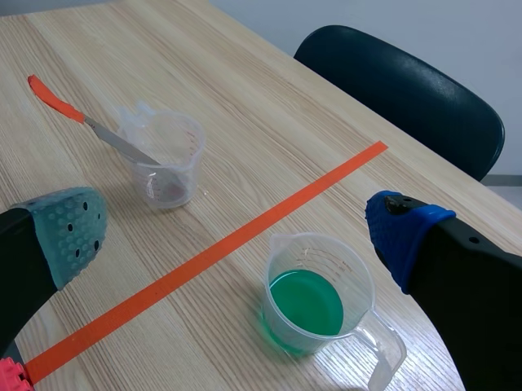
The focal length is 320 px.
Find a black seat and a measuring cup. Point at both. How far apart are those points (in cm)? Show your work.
Black seat: at (403, 89), depth ≈ 59.2 cm
Measuring cup: at (167, 134), depth ≈ 38.5 cm
Offset across the image ≈ 39.6 cm
Depth offset = 59.2 − 38.5 = 20.7 cm
Distance = √(offset across the image² + depth offset²) = √(39.6² + 20.7²) = 44.7 cm
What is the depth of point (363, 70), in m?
0.625
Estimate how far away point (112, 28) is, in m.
0.641
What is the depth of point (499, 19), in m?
0.957
